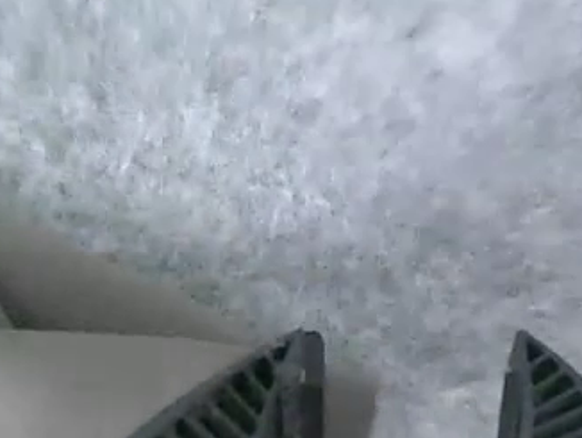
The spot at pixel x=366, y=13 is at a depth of 176mm.
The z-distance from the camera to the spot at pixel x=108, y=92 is 173mm.
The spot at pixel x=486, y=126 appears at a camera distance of 178mm.
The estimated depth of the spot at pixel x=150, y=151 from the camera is 174mm.
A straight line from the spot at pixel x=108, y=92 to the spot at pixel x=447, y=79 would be 73mm long.
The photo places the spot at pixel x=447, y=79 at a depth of 177mm.
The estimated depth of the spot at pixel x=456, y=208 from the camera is 177mm.
